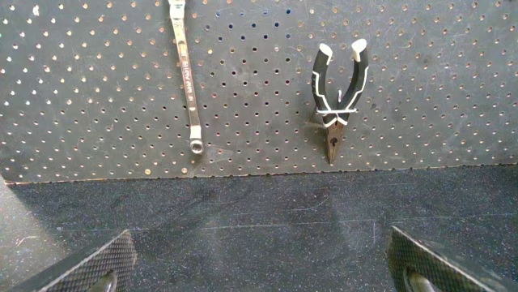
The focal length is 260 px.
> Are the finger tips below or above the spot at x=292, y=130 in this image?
In the image, the finger tips are below the spot at x=292, y=130.
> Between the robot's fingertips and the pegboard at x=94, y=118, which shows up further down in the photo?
The robot's fingertips are further down in the photo.
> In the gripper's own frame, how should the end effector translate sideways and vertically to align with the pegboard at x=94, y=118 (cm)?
Go 22.1 cm to the left and 4.3 cm down.
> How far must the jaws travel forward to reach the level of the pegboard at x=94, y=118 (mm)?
233 mm forward.
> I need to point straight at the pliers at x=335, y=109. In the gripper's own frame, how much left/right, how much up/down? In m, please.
The sideways and vertical offset from the gripper's axis to the pliers at x=335, y=109 is 0.081 m to the right and 0.023 m down.
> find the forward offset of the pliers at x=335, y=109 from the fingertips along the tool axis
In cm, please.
About 22.7 cm along the axis.
